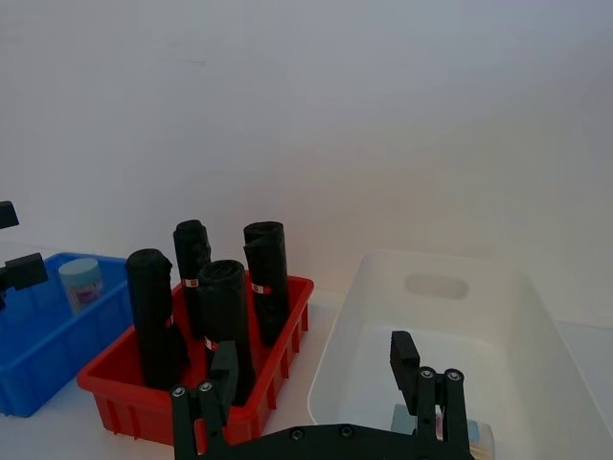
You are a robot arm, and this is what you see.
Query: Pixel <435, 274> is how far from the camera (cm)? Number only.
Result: 47.5
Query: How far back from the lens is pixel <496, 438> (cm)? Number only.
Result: 35.4
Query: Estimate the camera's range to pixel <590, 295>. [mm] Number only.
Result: 500
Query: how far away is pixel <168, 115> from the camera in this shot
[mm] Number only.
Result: 581
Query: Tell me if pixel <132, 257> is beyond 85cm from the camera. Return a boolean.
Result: False
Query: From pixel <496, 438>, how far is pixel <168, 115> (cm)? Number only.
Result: 58.9
